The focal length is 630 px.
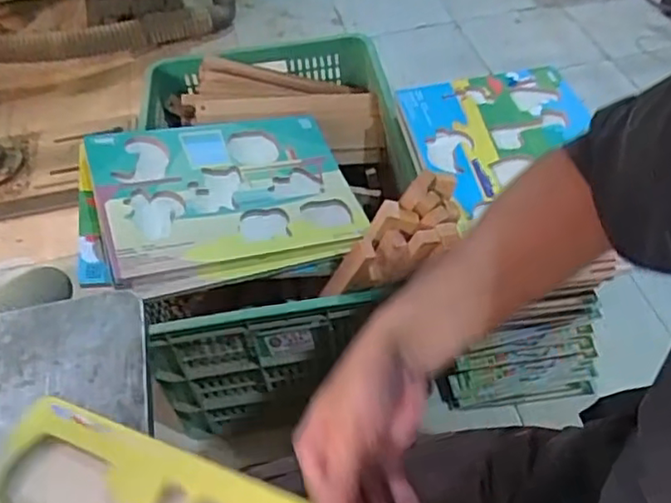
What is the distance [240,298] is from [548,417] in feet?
1.688

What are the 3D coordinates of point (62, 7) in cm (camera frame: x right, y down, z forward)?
(-79.1, -70.6, 183.8)

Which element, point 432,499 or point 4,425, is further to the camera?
point 432,499

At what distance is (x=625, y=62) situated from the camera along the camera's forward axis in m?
1.611

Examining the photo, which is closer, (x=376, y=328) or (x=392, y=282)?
(x=376, y=328)

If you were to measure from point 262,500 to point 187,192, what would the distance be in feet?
1.863

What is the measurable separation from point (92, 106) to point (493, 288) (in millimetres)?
1459

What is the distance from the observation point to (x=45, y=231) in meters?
1.324

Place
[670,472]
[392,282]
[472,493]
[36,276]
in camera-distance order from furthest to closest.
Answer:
1. [36,276]
2. [392,282]
3. [472,493]
4. [670,472]

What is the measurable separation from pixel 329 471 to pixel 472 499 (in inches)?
6.57

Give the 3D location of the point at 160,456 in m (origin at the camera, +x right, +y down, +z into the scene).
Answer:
(-0.110, 0.130, 0.400)

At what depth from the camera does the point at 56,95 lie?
164.4 cm

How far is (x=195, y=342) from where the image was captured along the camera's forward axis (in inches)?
31.60

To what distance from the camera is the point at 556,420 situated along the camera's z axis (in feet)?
3.297

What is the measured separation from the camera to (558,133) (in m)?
0.864

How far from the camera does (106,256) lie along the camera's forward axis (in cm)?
80.8

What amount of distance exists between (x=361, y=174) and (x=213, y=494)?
734 mm

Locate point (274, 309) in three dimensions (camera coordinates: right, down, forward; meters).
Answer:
(-0.074, 0.070, 0.764)

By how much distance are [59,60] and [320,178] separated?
3.603 ft

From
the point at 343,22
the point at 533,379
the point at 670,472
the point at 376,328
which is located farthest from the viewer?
the point at 343,22

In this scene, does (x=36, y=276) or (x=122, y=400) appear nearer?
(x=122, y=400)

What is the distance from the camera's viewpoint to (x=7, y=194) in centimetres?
131.2

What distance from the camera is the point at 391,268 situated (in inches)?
29.37
